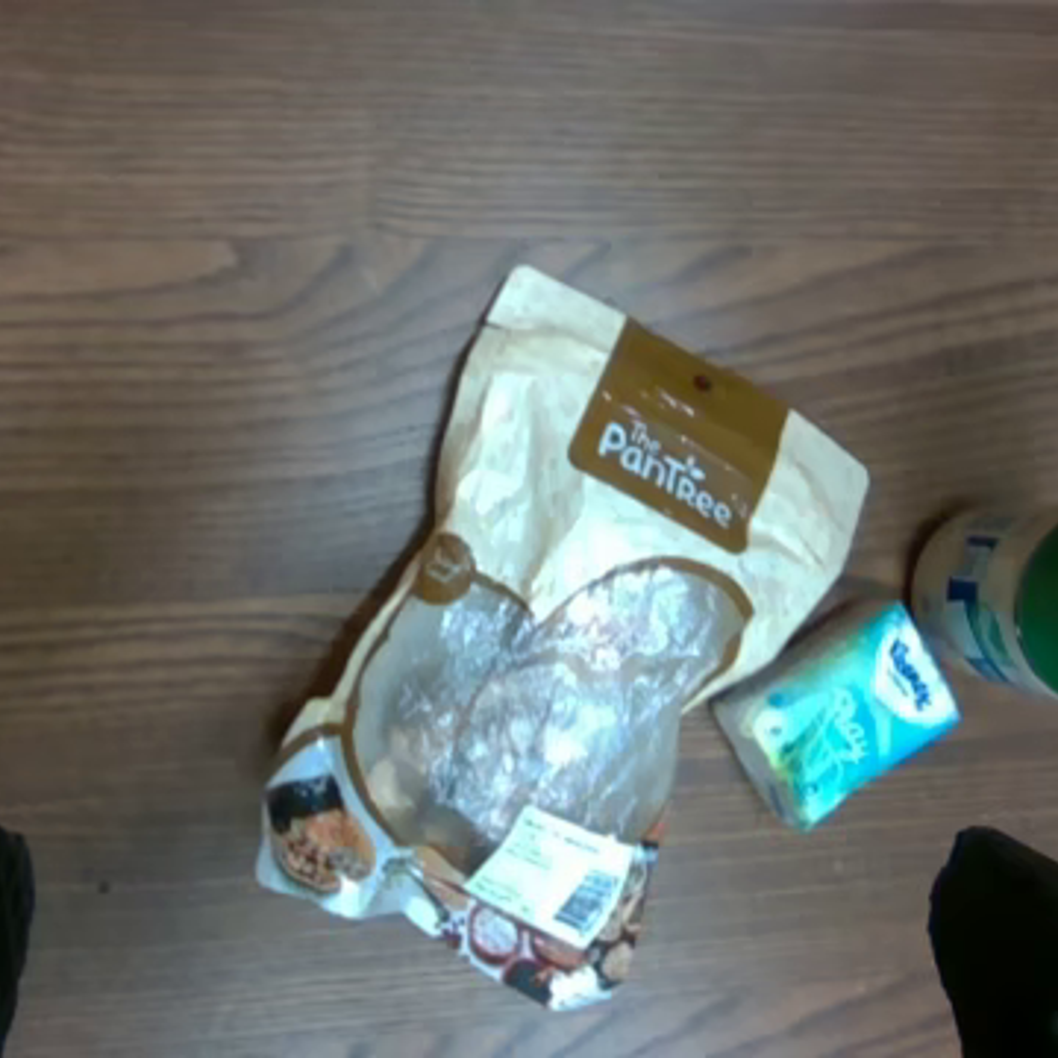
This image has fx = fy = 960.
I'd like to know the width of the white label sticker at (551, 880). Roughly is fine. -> About 4 cm.
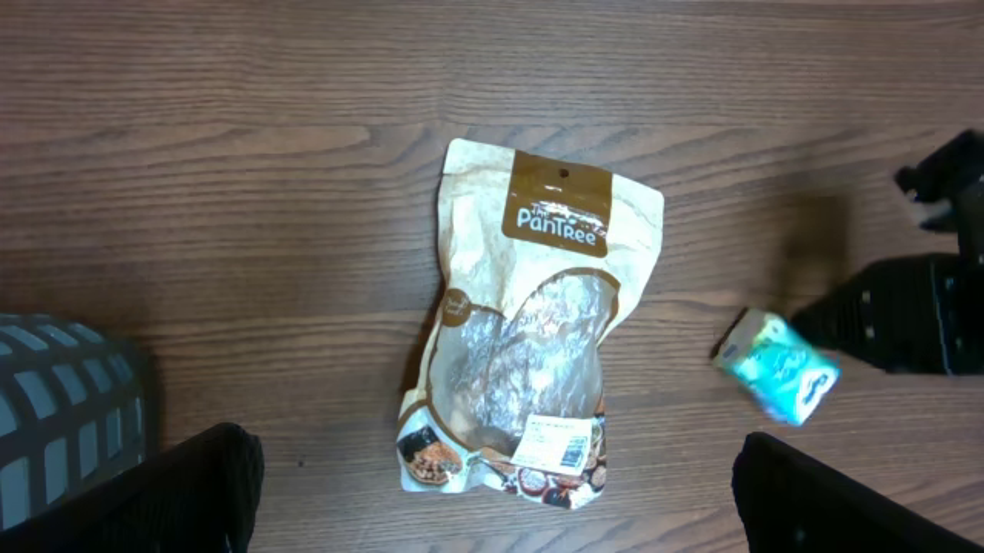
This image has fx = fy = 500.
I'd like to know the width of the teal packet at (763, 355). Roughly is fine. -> About 5 cm.
